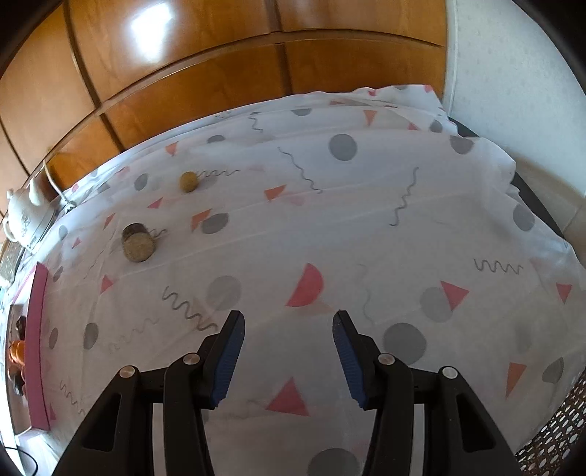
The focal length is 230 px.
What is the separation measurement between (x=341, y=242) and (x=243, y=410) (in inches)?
5.72

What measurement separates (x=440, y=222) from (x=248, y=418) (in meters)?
0.224

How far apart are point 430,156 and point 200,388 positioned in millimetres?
262

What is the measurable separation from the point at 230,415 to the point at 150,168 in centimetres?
35.6

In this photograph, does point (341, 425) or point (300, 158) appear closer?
point (341, 425)

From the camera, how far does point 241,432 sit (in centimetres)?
10.7

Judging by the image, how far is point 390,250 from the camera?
17.0 cm

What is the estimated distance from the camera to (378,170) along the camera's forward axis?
21.3 cm

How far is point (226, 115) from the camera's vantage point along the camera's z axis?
356 millimetres

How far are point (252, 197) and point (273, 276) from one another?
0.103 m

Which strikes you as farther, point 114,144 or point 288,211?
point 114,144

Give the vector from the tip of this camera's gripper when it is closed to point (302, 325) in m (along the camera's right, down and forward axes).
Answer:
(0.009, 0.010, 0.017)

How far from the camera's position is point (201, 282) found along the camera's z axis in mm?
179

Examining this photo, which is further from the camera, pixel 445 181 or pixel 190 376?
pixel 445 181

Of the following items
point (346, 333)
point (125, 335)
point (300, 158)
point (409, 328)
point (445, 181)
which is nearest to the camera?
point (346, 333)

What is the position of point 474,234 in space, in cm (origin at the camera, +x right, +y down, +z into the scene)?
(18.2, -2.1, 16.3)

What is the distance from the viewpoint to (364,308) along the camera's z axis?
0.481 ft

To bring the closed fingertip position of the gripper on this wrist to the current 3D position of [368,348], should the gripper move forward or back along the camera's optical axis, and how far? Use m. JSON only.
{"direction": "back", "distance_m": 0.047}

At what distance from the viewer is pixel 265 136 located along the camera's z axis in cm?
28.4

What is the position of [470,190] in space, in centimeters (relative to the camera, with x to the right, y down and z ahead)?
(20.0, -7.1, 17.9)

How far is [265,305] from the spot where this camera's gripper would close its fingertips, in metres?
0.035

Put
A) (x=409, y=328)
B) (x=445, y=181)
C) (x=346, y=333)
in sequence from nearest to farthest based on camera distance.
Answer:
(x=346, y=333), (x=409, y=328), (x=445, y=181)

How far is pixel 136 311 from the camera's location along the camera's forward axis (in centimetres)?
17.1

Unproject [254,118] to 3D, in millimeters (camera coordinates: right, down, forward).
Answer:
(-49, -199, 281)

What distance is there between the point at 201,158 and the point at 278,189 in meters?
0.148

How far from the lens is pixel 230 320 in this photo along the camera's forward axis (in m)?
0.106

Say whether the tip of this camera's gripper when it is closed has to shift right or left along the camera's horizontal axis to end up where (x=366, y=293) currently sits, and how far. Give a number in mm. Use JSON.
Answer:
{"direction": "right", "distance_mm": 55}
